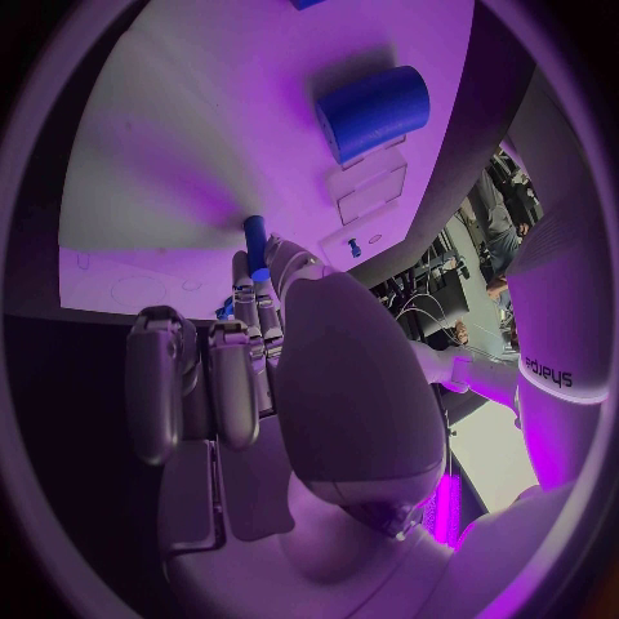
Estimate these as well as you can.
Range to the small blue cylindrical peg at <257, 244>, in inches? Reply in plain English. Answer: The small blue cylindrical peg at <257, 244> has a depth from the camera of 4.8 in.
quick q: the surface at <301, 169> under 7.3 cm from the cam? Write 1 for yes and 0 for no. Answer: 0
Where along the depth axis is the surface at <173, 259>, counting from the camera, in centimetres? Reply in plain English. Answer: The depth of the surface at <173, 259> is 13.0 cm.
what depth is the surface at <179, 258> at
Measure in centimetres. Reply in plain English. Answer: Seen from the camera, the surface at <179, 258> lies at a depth of 13.3 cm.
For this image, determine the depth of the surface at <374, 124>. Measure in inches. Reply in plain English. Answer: The distance from the camera to the surface at <374, 124> is 2.6 in.
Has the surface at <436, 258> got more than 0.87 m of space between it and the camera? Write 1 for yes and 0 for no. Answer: 1
